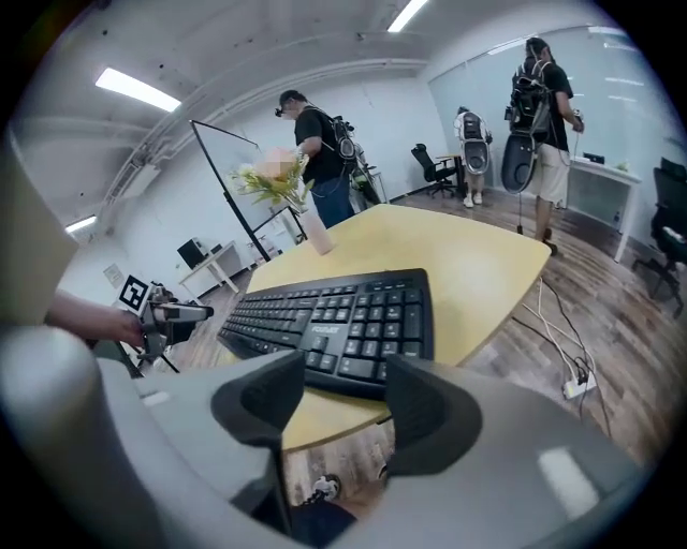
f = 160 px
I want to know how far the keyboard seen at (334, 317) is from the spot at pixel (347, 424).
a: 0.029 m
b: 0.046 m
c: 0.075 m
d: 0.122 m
d
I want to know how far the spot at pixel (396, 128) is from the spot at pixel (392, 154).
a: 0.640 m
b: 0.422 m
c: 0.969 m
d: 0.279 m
a
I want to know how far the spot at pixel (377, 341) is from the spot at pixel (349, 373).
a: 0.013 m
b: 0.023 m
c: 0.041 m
c
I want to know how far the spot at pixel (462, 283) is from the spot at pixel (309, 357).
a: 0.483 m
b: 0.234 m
b
